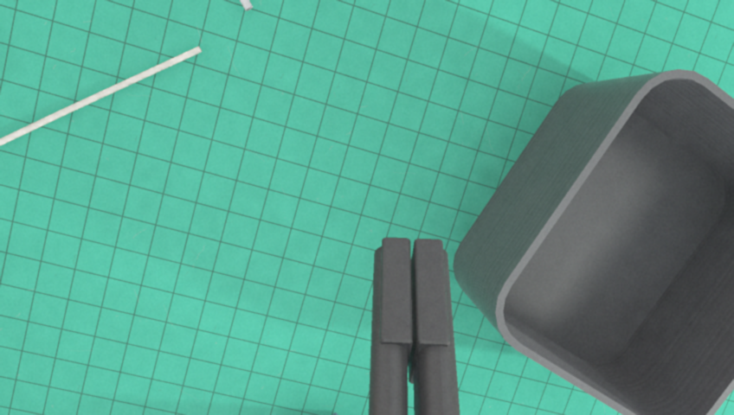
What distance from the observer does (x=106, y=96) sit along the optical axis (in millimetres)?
272

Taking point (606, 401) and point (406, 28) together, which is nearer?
point (606, 401)

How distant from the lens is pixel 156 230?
287 millimetres

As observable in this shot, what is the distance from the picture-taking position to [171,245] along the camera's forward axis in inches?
11.37

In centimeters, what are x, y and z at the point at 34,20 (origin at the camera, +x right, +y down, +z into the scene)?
(-17.4, -9.8, 26.2)

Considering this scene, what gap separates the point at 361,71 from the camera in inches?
11.12

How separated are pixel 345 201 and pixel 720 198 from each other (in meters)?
0.234

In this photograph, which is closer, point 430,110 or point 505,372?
point 430,110

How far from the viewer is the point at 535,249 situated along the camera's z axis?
229 mm

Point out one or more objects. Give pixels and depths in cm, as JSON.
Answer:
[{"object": "bin", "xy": [618, 245], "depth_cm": 31.2}]

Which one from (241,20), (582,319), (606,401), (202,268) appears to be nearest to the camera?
(606,401)

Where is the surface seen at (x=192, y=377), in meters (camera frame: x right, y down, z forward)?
(-0.106, 0.103, 0.303)

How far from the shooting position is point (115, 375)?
0.980 feet

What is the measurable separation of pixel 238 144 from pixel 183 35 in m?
0.065

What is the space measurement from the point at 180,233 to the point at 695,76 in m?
0.272

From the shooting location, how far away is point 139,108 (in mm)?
275

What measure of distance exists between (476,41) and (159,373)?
0.271m

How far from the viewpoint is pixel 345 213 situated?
0.969ft
